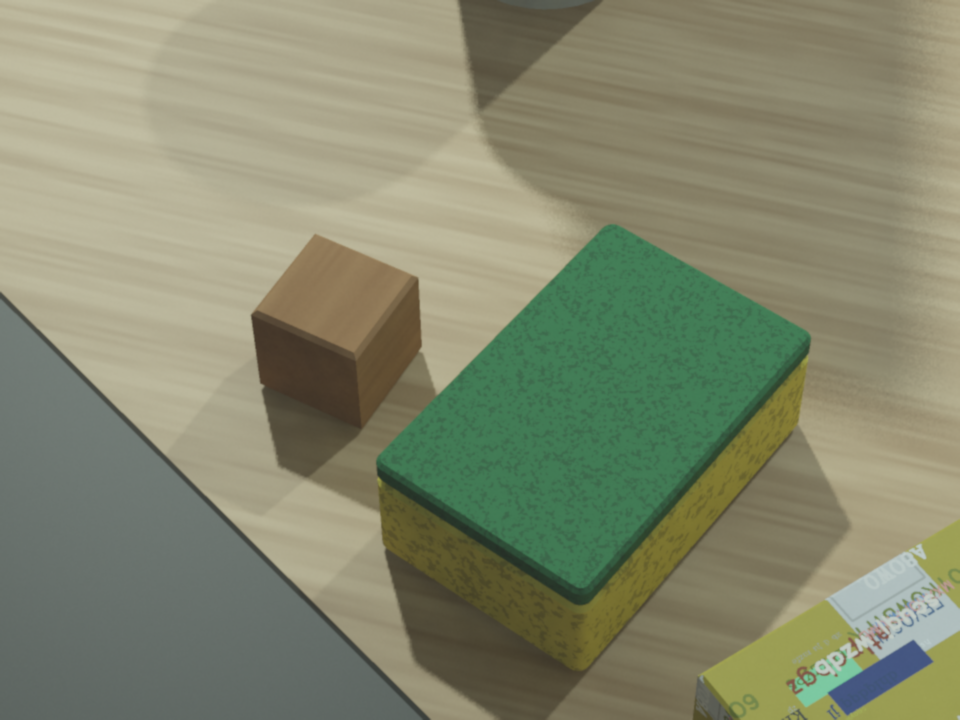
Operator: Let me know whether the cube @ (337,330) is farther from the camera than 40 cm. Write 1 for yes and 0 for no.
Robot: 1
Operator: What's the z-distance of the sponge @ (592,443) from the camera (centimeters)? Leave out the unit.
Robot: 51.4
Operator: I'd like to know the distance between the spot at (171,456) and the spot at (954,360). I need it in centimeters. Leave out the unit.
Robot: 18.5
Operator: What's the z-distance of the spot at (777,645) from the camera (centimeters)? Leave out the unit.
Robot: 48.1
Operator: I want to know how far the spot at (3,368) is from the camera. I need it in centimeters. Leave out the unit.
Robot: 55.5
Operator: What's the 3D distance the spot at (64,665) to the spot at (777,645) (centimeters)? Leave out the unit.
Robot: 14.9
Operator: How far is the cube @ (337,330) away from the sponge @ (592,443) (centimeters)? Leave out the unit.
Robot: 6.7
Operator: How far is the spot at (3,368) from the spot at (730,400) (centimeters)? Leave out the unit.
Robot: 16.8
